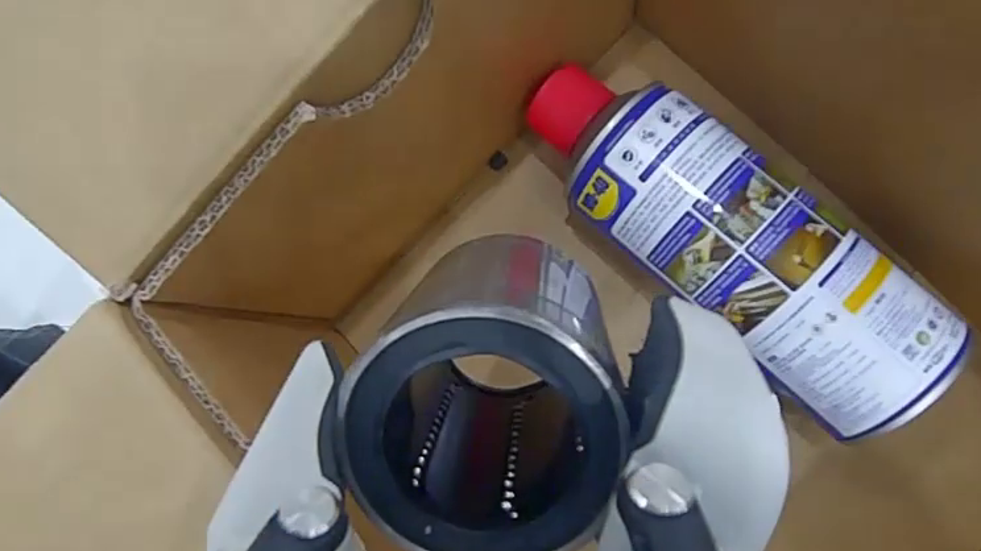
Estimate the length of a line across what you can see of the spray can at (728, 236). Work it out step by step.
Physical span ≈ 19.9 cm
Edge pixels: (543, 84), (931, 404)
Apparent span = √((931 − 543)² + (404 − 84)²) = 503 px
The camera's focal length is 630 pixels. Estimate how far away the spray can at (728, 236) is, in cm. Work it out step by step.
Distance from the camera = focal length × physical span ÷ apparent span = 630 × 19.9 ÷ 503 = 24.9 cm
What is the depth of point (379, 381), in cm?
11.2
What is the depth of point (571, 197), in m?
0.276
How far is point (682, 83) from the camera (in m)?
0.301
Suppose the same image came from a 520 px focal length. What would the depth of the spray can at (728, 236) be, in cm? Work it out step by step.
Distance from the camera = focal length × physical span ÷ apparent span = 520 × 19.9 ÷ 503 = 20.6 cm
